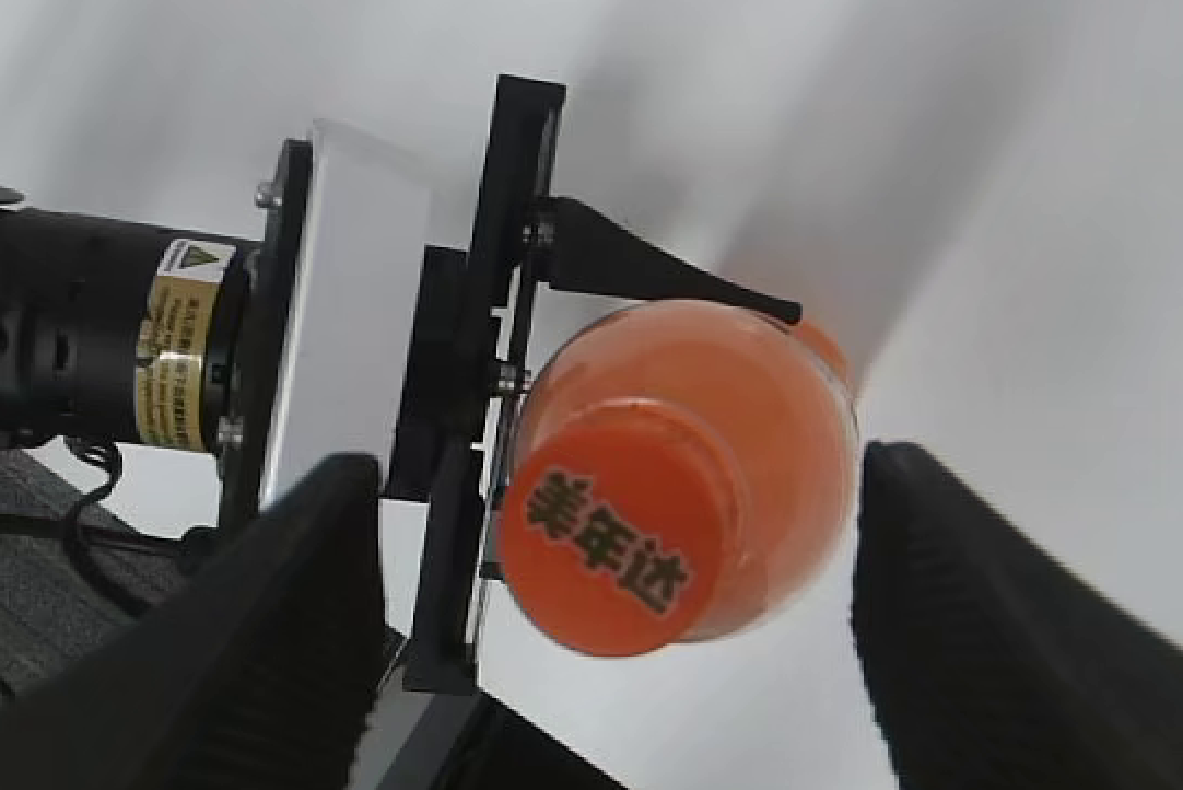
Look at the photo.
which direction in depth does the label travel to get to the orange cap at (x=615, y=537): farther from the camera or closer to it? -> closer
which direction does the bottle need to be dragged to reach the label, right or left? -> left
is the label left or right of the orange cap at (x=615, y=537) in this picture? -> left
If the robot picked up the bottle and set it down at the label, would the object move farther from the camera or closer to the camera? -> farther
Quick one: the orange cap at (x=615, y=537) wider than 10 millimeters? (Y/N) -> Y
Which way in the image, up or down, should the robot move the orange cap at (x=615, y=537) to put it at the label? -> up
